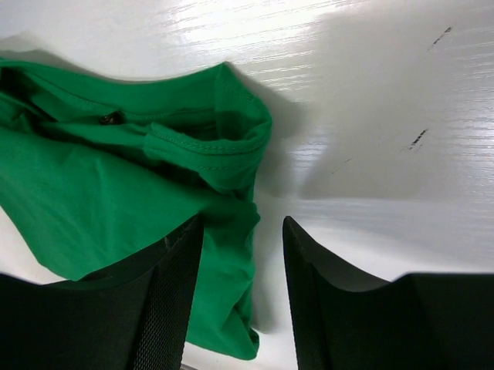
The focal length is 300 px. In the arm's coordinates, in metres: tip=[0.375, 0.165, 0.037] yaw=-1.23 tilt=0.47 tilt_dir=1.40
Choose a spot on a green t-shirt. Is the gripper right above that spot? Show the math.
Green t-shirt: pixel (110, 162)
Spot straight below the gripper: (242, 221)
Error right in the image ≈ -0.076 m
Error up in the image ≈ 0.017 m
Image right, in the arm's axes = (cos(yaw), sin(yaw)) = (cos(-1.23), sin(-1.23)) = (0.334, -0.942)
Image up, in the arm's axes = (-sin(yaw), cos(yaw)) = (0.942, 0.334)
Move = error right × image right + error up × image up = -0.076 × (0.334, -0.942) + 0.017 × (0.942, 0.334) = (-0.009, 0.077) m
Goal = tip + move = (0.375, 0.165) + (-0.009, 0.077) = (0.366, 0.242) m
Length of the move = √((-0.009)² + 0.077²) = 0.078 m
Lined up (within 0.02 m)? 0.078 ≥ 0.02, so no
